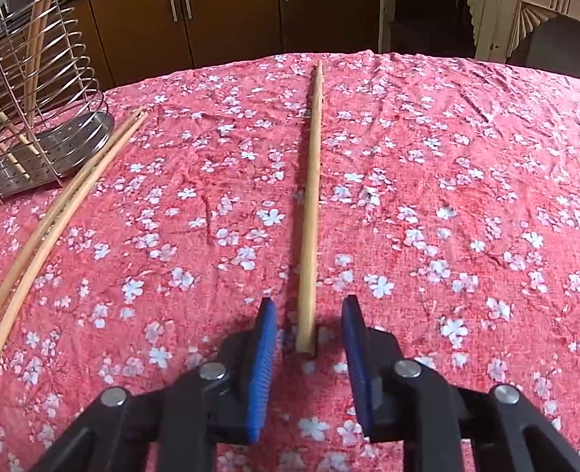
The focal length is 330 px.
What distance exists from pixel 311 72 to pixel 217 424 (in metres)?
0.283

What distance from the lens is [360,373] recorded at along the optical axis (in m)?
0.080

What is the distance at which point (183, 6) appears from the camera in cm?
99.4

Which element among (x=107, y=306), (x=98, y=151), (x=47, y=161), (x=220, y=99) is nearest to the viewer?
(x=107, y=306)

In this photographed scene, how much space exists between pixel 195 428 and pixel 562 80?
515 mm

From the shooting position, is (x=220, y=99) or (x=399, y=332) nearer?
(x=399, y=332)

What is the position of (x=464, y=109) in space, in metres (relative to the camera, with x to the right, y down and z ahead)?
(0.140, -0.102, 0.226)

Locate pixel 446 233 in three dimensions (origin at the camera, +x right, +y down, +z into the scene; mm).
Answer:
(76, -1, 150)

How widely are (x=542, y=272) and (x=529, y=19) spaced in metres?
0.634

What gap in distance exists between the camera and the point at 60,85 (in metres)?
1.121

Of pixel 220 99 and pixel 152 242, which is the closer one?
pixel 152 242

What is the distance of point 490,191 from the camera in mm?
168

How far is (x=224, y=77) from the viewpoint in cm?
27.5

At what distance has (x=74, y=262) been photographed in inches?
6.11

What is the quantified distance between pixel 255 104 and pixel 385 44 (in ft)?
3.827

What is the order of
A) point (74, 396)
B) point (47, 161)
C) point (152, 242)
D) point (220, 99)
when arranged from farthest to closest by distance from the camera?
1. point (220, 99)
2. point (47, 161)
3. point (152, 242)
4. point (74, 396)

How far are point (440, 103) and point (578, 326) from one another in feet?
0.646

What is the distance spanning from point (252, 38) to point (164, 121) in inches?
45.65

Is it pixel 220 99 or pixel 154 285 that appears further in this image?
pixel 220 99

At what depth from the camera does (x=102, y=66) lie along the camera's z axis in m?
1.115

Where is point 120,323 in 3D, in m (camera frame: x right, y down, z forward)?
(-0.077, 0.040, 0.132)

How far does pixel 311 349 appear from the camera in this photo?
4.71 inches

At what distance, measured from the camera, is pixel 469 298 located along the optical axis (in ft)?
0.417
